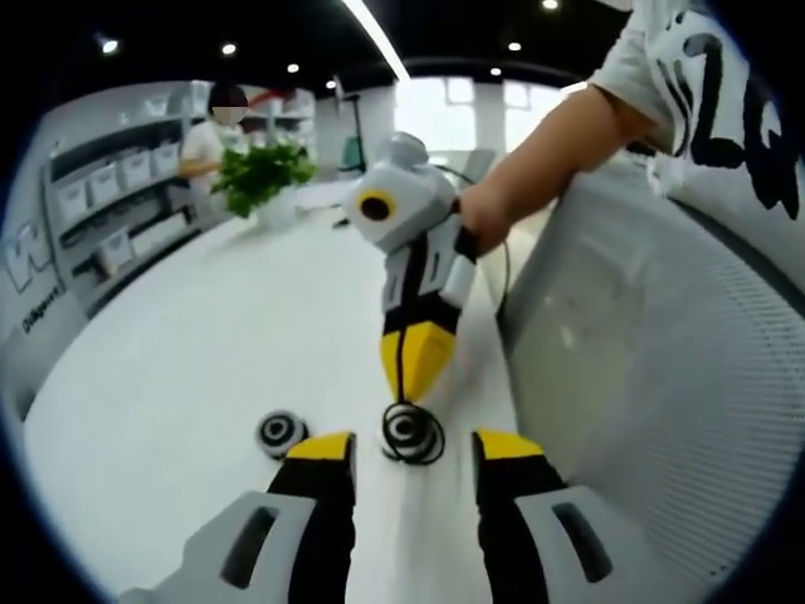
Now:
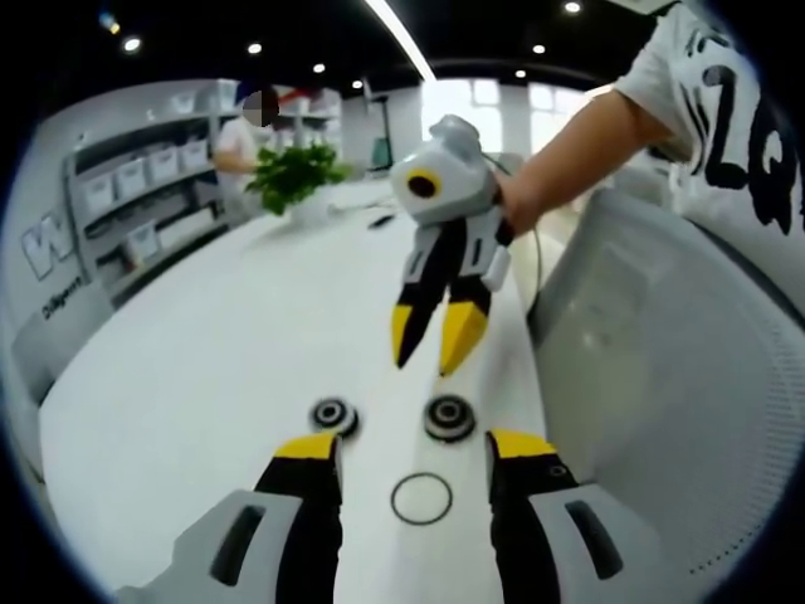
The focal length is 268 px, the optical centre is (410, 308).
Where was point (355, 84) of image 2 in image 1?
[328, 85]
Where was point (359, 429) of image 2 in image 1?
hidden
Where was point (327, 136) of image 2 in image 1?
[301, 137]
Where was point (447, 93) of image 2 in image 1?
[420, 92]
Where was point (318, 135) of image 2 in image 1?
[291, 136]
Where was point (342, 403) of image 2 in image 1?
[291, 418]
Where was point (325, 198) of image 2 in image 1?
[290, 199]
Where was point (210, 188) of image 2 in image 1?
[183, 192]
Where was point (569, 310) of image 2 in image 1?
[543, 307]
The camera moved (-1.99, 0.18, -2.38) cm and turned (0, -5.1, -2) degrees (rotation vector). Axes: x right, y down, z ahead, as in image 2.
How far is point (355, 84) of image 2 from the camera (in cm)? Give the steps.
In image 1: (328, 85)
Lens distortion: too large to triangulate
Estimated depth ≈ 345.7 cm
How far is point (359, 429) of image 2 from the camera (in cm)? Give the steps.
In image 1: hidden, so can't triangulate
Estimated depth ≈ 21.4 cm
